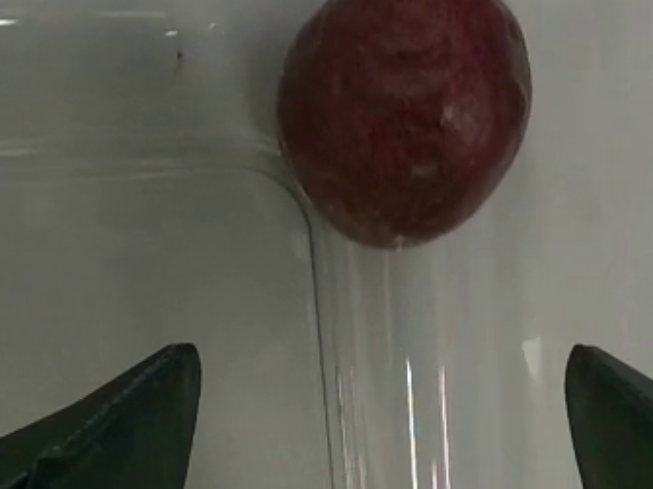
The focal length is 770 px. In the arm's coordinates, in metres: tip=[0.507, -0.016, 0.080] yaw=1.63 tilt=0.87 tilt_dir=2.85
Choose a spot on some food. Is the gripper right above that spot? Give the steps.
Food: pixel (404, 102)
Spot straight below the gripper: (290, 322)
Error right in the picture ≈ 0.009 m
Error up in the picture ≈ 0.053 m
Picture right, in the arm's axes = (cos(yaw), sin(yaw)) = (cos(1.63), sin(1.63)) = (-0.059, 0.998)
Picture up, in the arm's axes = (-sin(yaw), cos(yaw)) = (-0.998, -0.059)
Move = error right · picture right + error up · picture up = 0.009 · (-0.059, 0.998) + 0.053 · (-0.998, -0.059) = (-0.053, 0.006) m
Goal = tip + move = (0.507, -0.016) + (-0.053, 0.006) = (0.454, -0.010) m
Length of the move = √((-0.053)² + 0.006²) = 0.053 m
Lined up (within 0.02 m)? 0.053 ≥ 0.02, so no
